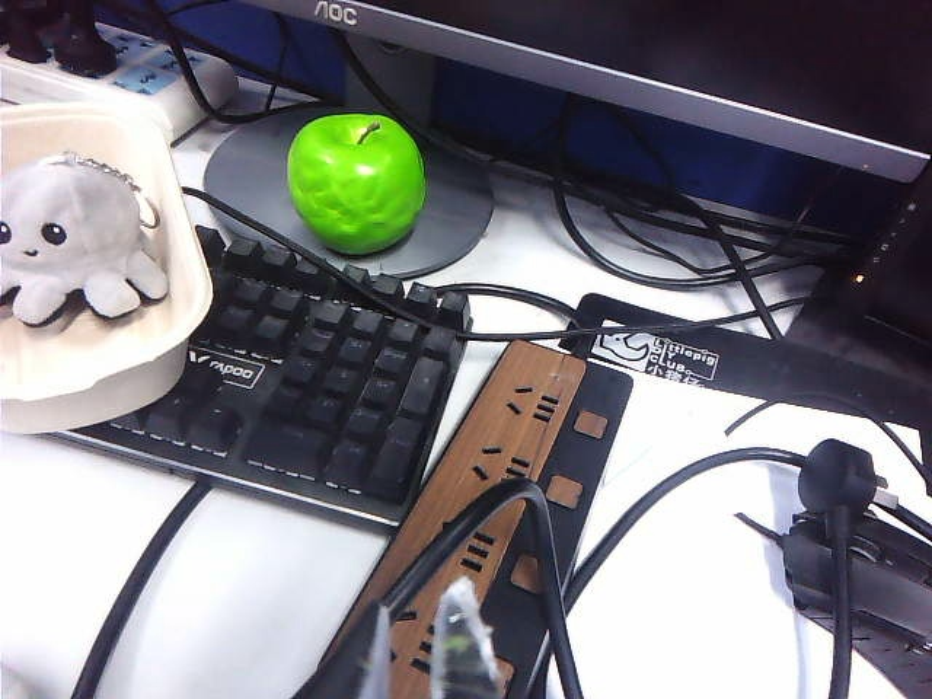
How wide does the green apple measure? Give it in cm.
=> Approximately 7.7 cm
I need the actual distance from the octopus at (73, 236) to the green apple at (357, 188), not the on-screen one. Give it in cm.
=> Approximately 13.9 cm
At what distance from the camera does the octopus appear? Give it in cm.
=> Approximately 28.5 cm
